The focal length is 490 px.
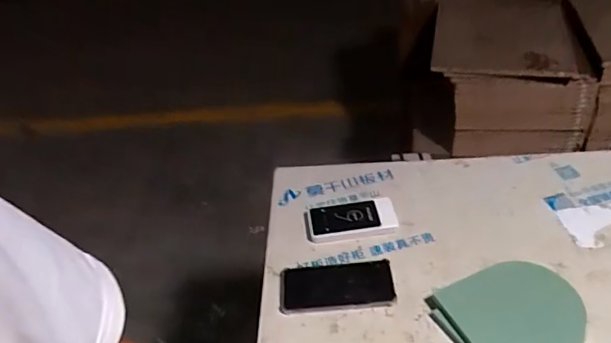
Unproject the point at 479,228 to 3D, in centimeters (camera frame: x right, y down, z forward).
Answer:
(27.6, 9.1, 78.2)

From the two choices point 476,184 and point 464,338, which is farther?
point 476,184

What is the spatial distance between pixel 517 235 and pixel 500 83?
22.32 inches

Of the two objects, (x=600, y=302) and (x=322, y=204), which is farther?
(x=322, y=204)

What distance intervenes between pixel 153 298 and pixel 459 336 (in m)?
0.90

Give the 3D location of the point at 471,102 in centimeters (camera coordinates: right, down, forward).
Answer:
(42.2, -17.5, 125.3)

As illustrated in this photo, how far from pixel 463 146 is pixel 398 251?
0.68 m

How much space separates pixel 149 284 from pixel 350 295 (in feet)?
2.53

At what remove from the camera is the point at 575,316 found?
65.3 centimetres

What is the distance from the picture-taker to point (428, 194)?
0.85 metres

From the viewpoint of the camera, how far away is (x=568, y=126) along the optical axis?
126.8 centimetres

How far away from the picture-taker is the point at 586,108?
1.23 m

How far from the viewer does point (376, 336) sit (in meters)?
0.67

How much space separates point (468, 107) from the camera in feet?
4.14

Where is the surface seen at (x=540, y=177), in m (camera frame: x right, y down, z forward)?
(0.406, 0.010, 0.851)

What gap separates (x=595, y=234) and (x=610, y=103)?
611 millimetres

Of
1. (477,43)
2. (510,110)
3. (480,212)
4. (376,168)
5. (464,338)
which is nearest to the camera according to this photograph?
(464,338)

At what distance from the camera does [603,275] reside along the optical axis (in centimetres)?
71.0

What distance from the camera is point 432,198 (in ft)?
2.76

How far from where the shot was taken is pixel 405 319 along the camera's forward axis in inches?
26.94

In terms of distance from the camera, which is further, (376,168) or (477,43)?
(477,43)

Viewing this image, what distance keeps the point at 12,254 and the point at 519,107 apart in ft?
4.06

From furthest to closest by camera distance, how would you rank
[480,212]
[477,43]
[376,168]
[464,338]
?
[477,43], [376,168], [480,212], [464,338]
